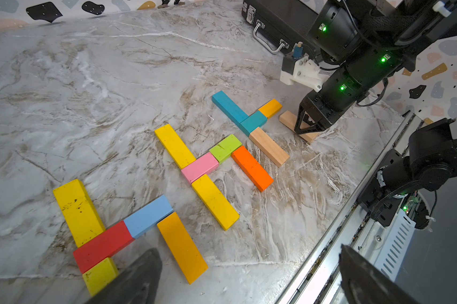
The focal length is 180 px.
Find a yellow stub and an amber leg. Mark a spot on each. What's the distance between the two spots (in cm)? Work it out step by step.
Yellow stub: pixel (99, 276), depth ~ 21.9 cm
Amber leg: pixel (182, 247), depth ~ 25.2 cm
Difference across the image ~ 9.1 cm
Depth difference = 25.2 - 21.9 = 3.3 cm
Total distance = sqrt(difference across the image**2 + depth difference**2) = sqrt(9.1**2 + 3.3**2) = 9.7 cm
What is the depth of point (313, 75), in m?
0.33
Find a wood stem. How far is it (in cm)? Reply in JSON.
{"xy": [269, 147], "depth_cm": 36.8}
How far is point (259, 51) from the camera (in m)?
0.54
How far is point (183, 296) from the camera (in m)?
0.24
